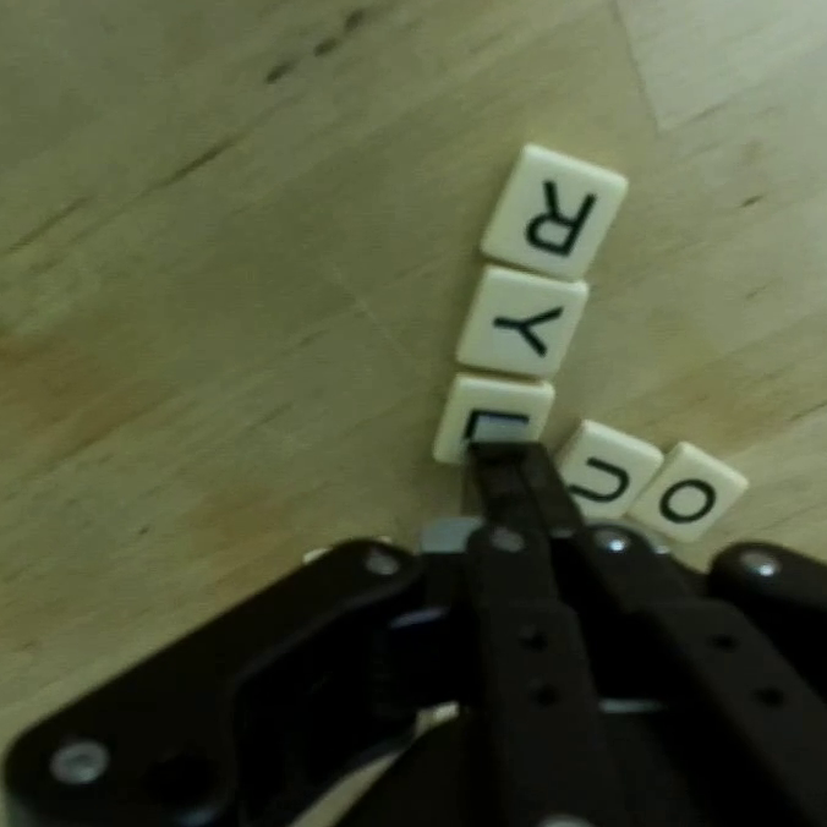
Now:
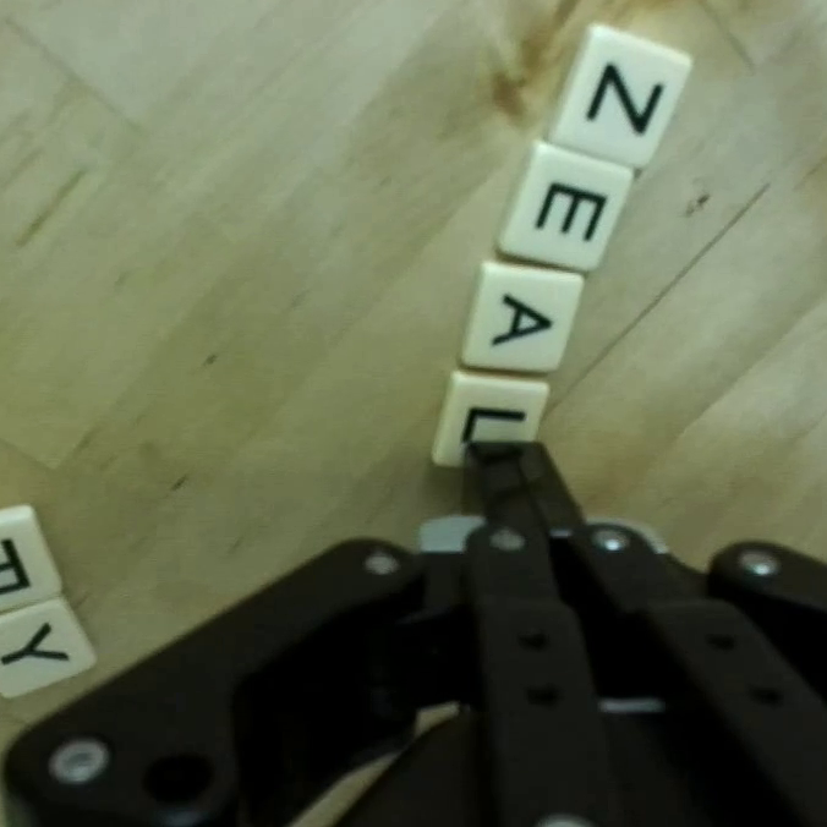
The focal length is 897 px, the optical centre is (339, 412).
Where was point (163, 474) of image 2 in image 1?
[746, 183]
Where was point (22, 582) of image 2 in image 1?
[571, 242]
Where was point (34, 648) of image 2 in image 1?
[532, 322]
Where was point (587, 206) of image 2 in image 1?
out of view
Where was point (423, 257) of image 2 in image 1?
out of view
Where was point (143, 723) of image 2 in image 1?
on the gripper
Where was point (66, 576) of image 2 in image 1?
[590, 259]
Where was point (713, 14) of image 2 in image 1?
out of view
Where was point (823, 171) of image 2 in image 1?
out of view
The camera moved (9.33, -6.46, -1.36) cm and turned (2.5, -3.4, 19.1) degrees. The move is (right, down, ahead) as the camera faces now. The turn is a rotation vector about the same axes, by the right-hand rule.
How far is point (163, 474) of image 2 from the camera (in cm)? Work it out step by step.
Match in image 1: (746, 183)
Lens distortion: small
Corrected for the turn = (746, 183) rotated by (-2.5, 3.4, -19.1) degrees = (712, 88)
Disparity in x = 712 - 163 = 549 px
Pixels from centre = 712 - 339 = 373 px
Depth = (focal length * move right - pixels from centre * move ahead) / disparity = (897 * 9.33 - 373 * (-1.36)) / 549 = (8369.01 - (-507.28)) / 549 = 8876.29 / 549 = 16.2 cm
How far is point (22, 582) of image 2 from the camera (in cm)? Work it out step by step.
Match in image 1: (571, 242)
Lens distortion: small
Corrected for the turn = (571, 242) rotated by (-2.5, 3.4, -19.1) degrees = (562, 204)
Disparity in x = 562 - 22 = 540 px
Pixels from centre = 562 - 339 = 223 px
Depth = (focal length * move right - pixels from centre * move ahead) / disparity = (897 * 9.33 - 223 * (-1.36)) / 540 = (8369.01 - (-303.28)) / 540 = 8672.29 / 540 = 16.1 cm
